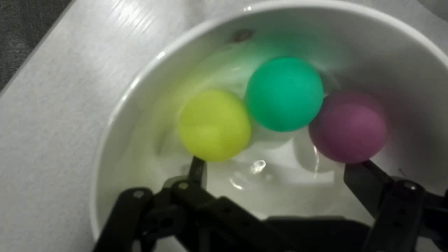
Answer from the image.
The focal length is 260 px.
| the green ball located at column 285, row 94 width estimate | 4.0 centimetres |
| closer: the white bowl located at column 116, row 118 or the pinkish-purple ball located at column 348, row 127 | the white bowl |
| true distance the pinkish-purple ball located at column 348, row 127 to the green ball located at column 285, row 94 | 3.8 centimetres |
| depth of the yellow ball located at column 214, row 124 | 13.7 centimetres |
